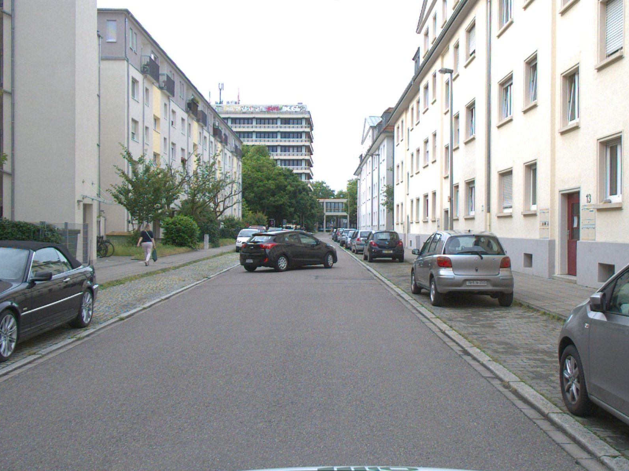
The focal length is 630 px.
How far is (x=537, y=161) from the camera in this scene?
18591 mm

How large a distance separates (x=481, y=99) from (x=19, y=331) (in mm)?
19928

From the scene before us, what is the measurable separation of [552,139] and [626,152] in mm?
4353

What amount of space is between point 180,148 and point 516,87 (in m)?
43.3

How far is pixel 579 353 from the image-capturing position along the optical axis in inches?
208

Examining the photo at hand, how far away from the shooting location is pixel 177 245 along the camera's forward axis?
39.6m

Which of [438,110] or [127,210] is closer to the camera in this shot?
[438,110]

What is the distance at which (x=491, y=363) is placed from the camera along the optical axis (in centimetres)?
736

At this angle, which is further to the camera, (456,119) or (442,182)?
(442,182)

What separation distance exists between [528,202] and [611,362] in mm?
15885

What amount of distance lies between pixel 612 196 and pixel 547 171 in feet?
12.0

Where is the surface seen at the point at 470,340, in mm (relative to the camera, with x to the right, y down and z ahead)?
(2166, 1398, 8769)

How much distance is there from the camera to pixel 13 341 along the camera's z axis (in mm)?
8244

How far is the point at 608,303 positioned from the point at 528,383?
2.01m

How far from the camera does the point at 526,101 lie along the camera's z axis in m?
19.7

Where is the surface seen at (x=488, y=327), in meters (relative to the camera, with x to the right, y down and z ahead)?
(2.77, 1.40, 10.04)

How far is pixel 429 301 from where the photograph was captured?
44.7ft

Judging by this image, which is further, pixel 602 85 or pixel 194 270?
pixel 194 270

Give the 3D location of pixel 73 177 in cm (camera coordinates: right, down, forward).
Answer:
(-875, -200, 2336)

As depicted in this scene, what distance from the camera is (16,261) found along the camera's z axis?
10373 millimetres

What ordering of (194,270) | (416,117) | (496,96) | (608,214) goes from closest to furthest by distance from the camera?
(608,214) → (496,96) → (194,270) → (416,117)

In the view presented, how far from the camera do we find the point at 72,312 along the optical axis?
965 cm

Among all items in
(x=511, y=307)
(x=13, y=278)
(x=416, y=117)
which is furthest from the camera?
(x=416, y=117)
